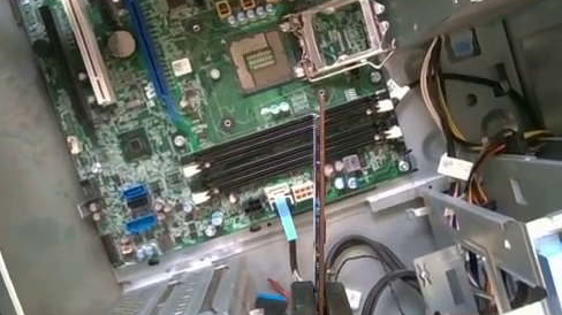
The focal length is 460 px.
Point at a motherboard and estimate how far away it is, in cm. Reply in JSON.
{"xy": [187, 45], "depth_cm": 34.2}
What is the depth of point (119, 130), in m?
0.344
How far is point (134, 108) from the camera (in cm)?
34.2
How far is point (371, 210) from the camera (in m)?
0.370
